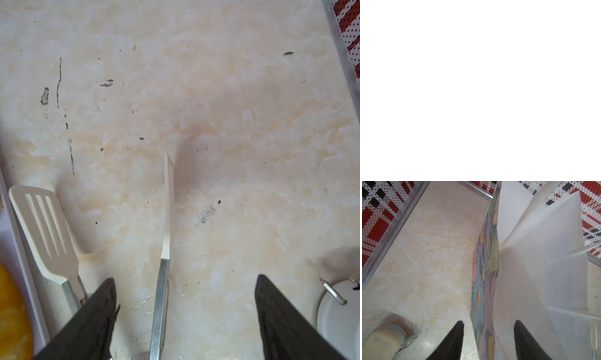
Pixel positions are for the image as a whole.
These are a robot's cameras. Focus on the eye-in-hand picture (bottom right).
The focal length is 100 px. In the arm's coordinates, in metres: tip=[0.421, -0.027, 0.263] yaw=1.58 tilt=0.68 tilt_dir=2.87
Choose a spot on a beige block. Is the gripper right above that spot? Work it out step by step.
Beige block: at (378, 343)
Going straight down, the gripper lands at: (470, 299)
Offset right in the image ~ -0.212 m
Offset up in the image ~ -0.083 m
Image right, in the arm's axes = (cos(yaw), sin(yaw)) = (cos(1.58), sin(1.58)) = (-0.009, 1.000)
Image up, in the arm's axes = (-sin(yaw), cos(yaw)) = (-1.000, -0.009)
Move = offset right * image right + offset up * image up = -0.212 * (-0.009, 1.000) + (-0.083) * (-1.000, -0.009) = (0.085, -0.211) m
Target = tip + move = (0.421, -0.027) + (0.085, -0.211) = (0.506, -0.238) m
Distance to move = sqrt(0.085**2 + (-0.211)**2) = 0.227 m
Lined up (within 0.02 m)? 0.227 >= 0.02, so no
